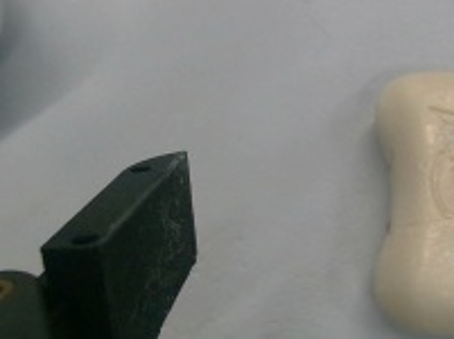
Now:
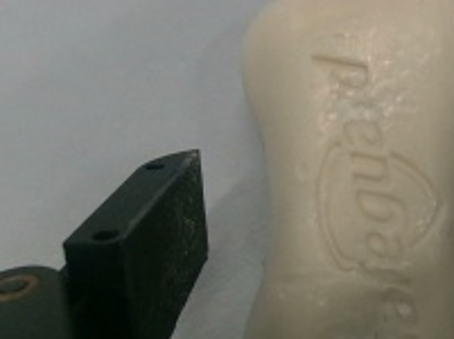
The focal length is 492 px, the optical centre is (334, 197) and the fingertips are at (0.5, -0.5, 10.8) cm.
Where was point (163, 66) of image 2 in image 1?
[310, 115]
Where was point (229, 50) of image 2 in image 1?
[354, 108]
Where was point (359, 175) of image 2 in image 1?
out of view
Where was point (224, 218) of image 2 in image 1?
[347, 209]
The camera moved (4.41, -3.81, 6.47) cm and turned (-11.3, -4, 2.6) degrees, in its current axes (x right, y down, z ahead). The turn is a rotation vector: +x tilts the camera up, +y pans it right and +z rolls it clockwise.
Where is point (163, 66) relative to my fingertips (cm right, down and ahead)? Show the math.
Same point in image 1: (310, 115)
Lens distortion: small
Without the rotation = (310, 115) rotated by (11.3, 4, -2.6) degrees = (338, 11)
Parallax in x = 338 - 163 = 175 px
Pixels from centre = 338 - 334 = 4 px
Depth = (focal length * move right - pixels from centre * move ahead) / parallax = (492 * 4.41 - 4 * 6.47) / 175 = (2169.72 - 25.88) / 175 = 2143.84 / 175 = 12.3 cm
Right of the camera = (x - centre x) * depth / focal length = (163 - 334) * 12.3 / 492 = -4.3 cm
Down from the camera = (y - centre y) * depth / focal length = (66 - 197) * 12.3 / 492 = -3.3 cm
Offset = (right, down, depth) - fingertips = (-4.3, -3.3, 12.3) - (0.5, -0.5, 10.8) = (-4.8, -2.8, 1.5) cm
Would closing now pinch that exact spot? no
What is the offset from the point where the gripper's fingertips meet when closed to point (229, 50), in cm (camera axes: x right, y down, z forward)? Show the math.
Same point in image 1: (354, 108)
Lens distortion: small
Without the rotation = (354, 108) rotated by (11.3, 4, -2.6) degrees = (384, 0)
Parallax in x = 384 - 229 = 155 px
Pixels from centre = 384 - 334 = 50 px
Depth = (focal length * move right - pixels from centre * move ahead) / parallax = (492 * 4.41 - 50 * 6.47) / 155 = (2169.72 - 323.5) / 155 = 1846.22 / 155 = 11.9 cm
Right of the camera = (x - centre x) * depth / focal length = (229 - 334) * 11.9 / 492 = -2.5 cm
Down from the camera = (y - centre y) * depth / focal length = (50 - 197) * 11.9 / 492 = -3.6 cm
Offset = (right, down, depth) - fingertips = (-2.5, -3.6, 11.9) - (0.5, -0.5, 10.8) = (-3.0, -3.1, 1.1) cm
Would closing now pinch that exact spot? no
